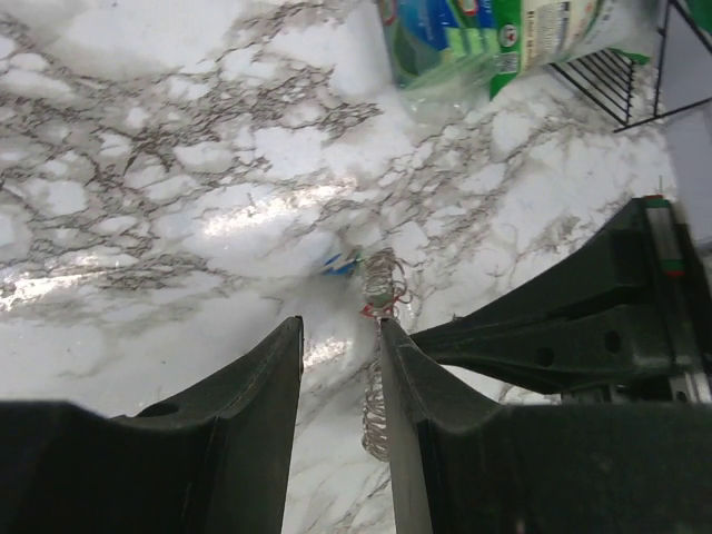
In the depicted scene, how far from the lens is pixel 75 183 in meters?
0.266

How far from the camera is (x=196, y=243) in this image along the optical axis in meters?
0.303

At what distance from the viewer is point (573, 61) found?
1.785 ft

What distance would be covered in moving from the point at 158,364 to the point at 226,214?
113 millimetres

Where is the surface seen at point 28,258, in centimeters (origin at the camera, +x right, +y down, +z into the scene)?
(-19.4, -0.8, 25.2)

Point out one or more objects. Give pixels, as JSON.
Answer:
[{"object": "keyring", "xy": [378, 402]}]

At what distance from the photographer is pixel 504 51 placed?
41.6 centimetres

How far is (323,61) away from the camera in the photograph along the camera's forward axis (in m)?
0.362

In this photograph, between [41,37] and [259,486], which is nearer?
[259,486]

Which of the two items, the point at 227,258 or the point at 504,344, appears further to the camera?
the point at 227,258

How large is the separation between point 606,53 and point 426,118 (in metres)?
0.343

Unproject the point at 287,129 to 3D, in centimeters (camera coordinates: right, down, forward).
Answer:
(-5.6, -11.2, 34.2)

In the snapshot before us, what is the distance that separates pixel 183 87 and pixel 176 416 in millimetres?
296

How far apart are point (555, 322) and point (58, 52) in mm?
318

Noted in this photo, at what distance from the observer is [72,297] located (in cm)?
26.3

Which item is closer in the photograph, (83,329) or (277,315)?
(83,329)

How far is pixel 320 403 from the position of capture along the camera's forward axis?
0.347 m

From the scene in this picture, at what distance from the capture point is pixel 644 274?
0.469 ft
